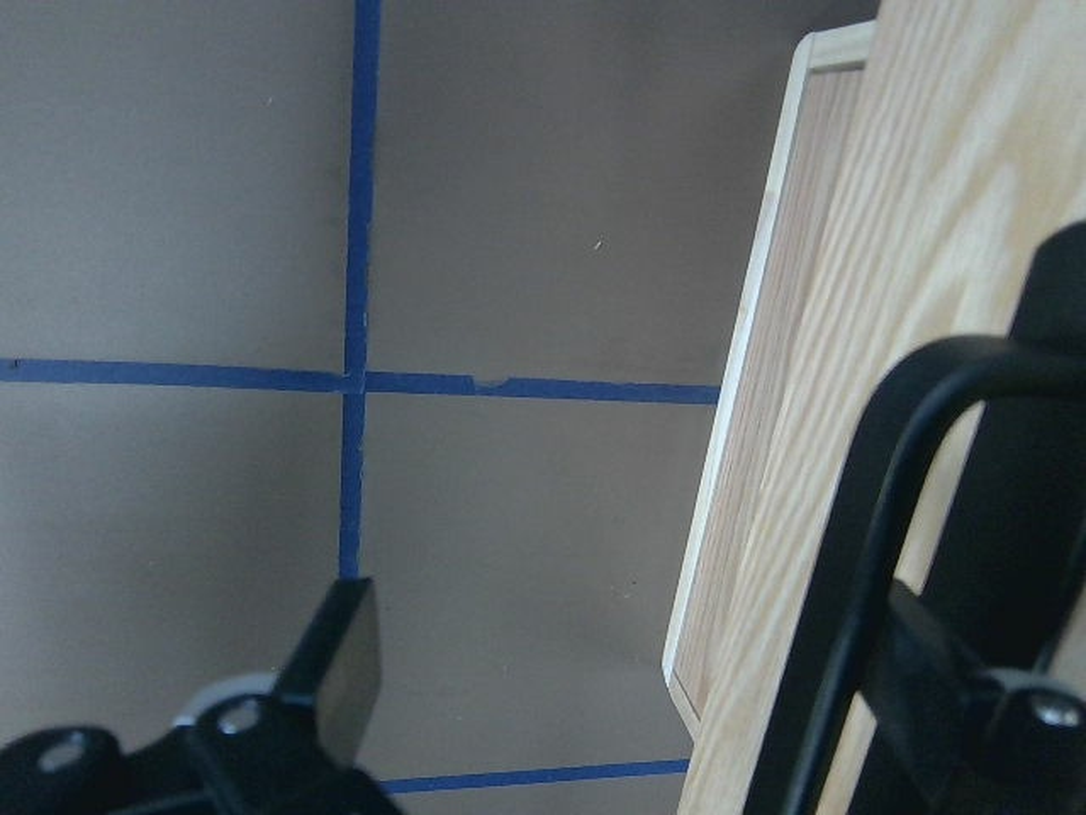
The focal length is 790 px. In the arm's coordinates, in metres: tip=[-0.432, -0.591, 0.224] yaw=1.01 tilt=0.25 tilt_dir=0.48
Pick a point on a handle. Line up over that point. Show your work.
Handle: at (883, 511)
Going straight down, the gripper lands at: (487, 336)
Offset right in the image ≈ 0.035 m
Offset up in the image ≈ 0.031 m, after correcting for the viewing angle (in raw pixels, the point is below the landing spot)
Image right, in the arm's axes = (cos(yaw), sin(yaw)) = (cos(1.01), sin(1.01)) = (0.532, 0.847)
Image up, in the arm's axes = (-sin(yaw), cos(yaw)) = (-0.847, 0.532)
Move = offset right × image right + offset up × image up = 0.035 × (0.532, 0.847) + 0.031 × (-0.847, 0.532) = (-0.008, 0.046) m
Goal = tip + move = (-0.432, -0.591) + (-0.008, 0.046) = (-0.440, -0.545) m
Distance to move = √((-0.008)² + 0.046²) = 0.047 m
Lined up before moving (within 0.02 m)? 0.047 ≥ 0.02, so no
